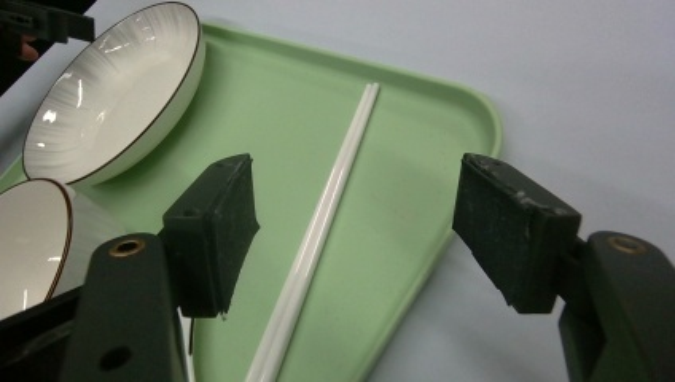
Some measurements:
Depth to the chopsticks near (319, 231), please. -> 17.2 centimeters
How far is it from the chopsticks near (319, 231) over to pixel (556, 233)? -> 11.5 centimeters
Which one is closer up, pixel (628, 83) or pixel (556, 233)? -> pixel (556, 233)
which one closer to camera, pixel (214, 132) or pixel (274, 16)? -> pixel (214, 132)
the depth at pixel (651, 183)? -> 13.0 centimeters
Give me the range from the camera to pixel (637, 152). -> 13.7 centimeters
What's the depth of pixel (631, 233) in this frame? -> 12.5 centimeters
